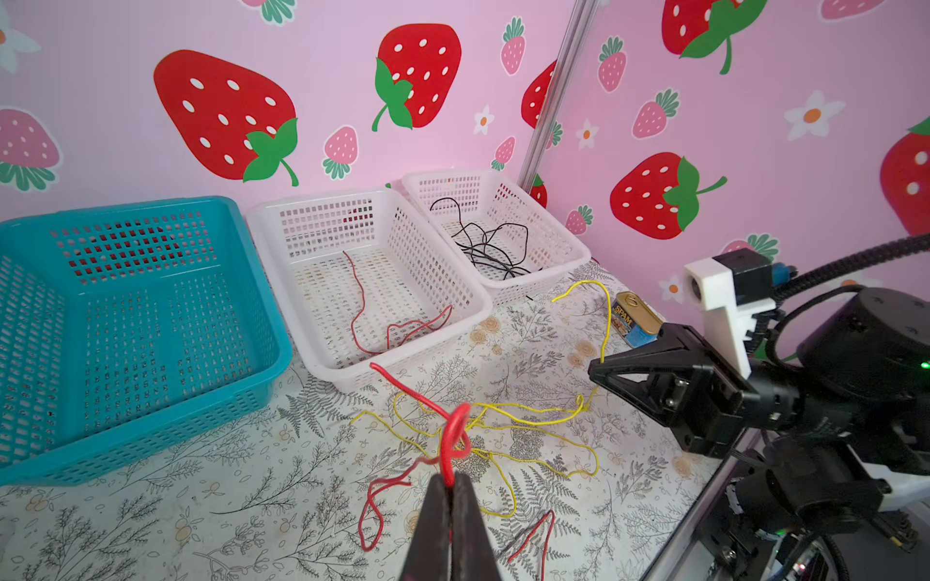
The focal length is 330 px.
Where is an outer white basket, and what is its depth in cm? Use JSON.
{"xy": [414, 277], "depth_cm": 60.7}
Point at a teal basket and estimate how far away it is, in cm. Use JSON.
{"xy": [147, 344], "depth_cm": 44.3}
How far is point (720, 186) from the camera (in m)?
0.617
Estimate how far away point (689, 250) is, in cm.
68.9
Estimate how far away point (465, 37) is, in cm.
63.0
